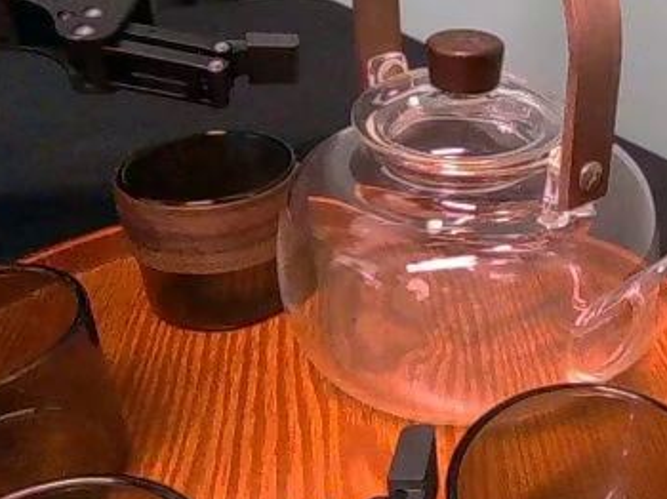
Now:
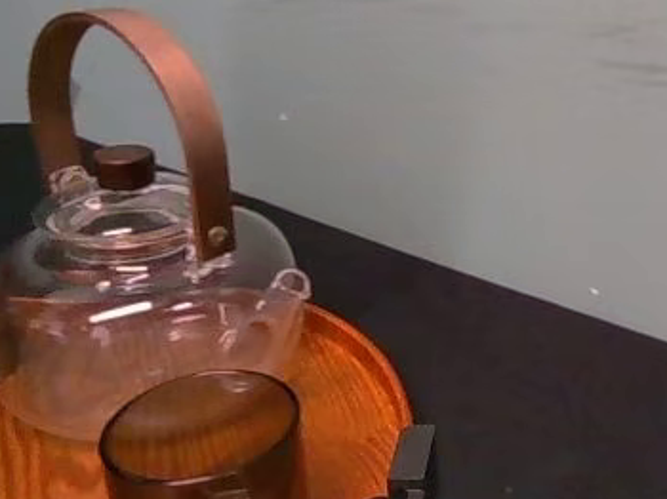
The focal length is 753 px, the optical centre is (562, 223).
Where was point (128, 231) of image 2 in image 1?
[461, 151]
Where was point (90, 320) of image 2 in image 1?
[408, 269]
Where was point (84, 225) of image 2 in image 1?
[401, 134]
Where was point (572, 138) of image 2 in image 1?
out of view
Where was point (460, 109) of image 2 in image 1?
out of view
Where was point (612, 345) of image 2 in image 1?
out of view
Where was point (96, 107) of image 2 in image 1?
out of view
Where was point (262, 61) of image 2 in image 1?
out of view
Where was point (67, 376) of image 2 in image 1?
[377, 333]
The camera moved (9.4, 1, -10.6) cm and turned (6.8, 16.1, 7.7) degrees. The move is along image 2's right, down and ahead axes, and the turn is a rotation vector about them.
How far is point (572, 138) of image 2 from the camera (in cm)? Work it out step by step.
In image 1: out of view, so can't triangulate
Depth ~ 46.2 cm
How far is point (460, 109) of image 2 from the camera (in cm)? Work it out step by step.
In image 1: out of view, so can't triangulate
Depth ~ 50.3 cm
